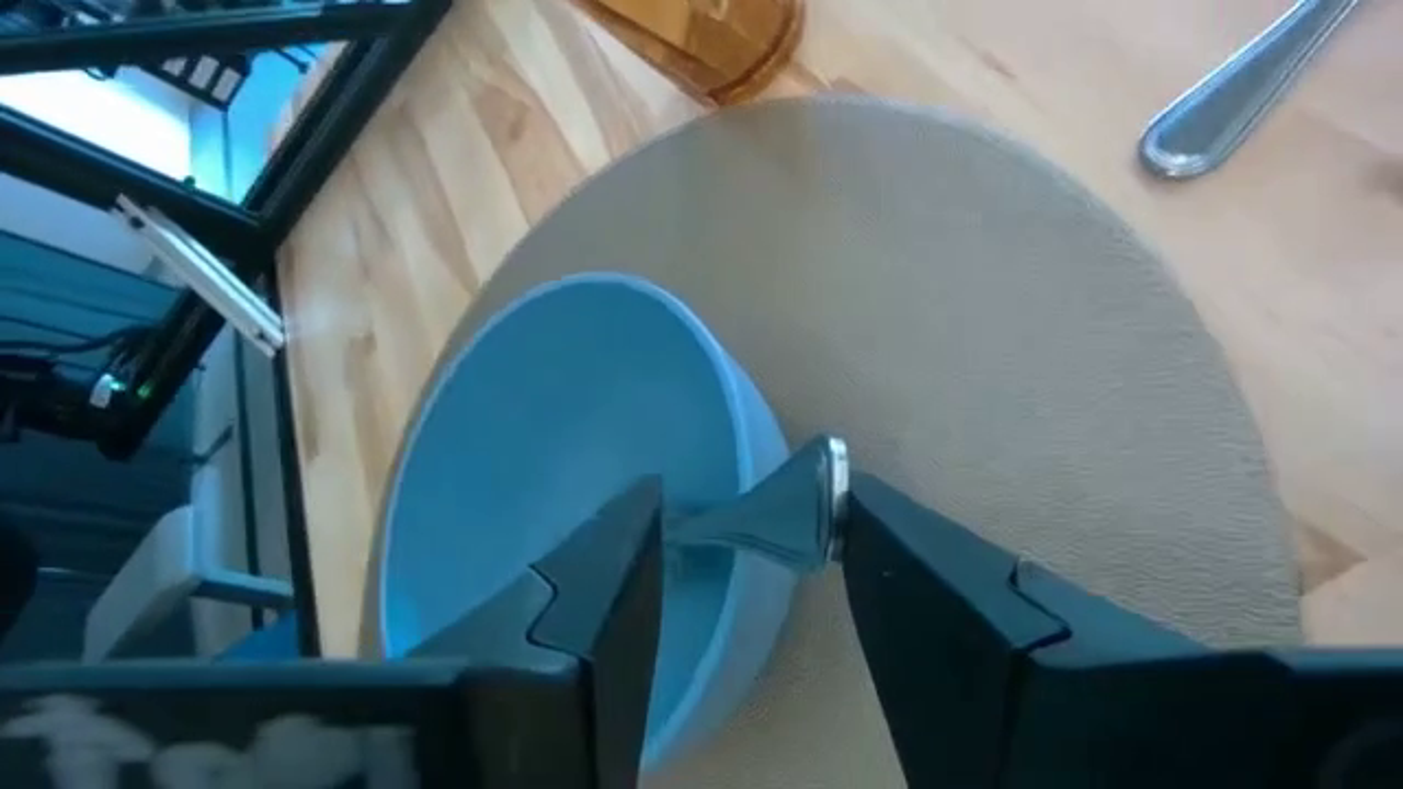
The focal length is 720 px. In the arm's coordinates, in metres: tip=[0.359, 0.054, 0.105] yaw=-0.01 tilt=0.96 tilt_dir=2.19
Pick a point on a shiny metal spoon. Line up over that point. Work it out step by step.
Shiny metal spoon: at (1195, 132)
Where the gripper would land: (803, 522)
Offset right in the image ≈ 0.065 m
Offset up in the image ≈ 0.113 m
Image right, in the arm's axes = (cos(yaw), sin(yaw)) = (cos(-0.01), sin(-0.01)) = (1.000, -0.010)
Image up, in the arm's axes = (-sin(yaw), cos(yaw)) = (0.010, 1.000)
Move = offset right × image right + offset up × image up = 0.065 × (1.000, -0.010) + 0.113 × (0.010, 1.000) = (0.066, 0.112) m
Target = tip + move = (0.359, 0.054) + (0.066, 0.112) = (0.425, 0.166) m
Length of the move = √(0.066² + 0.112²) = 0.130 m
Lined up before the move (within 0.02 m)? 0.130 ≥ 0.02, so no
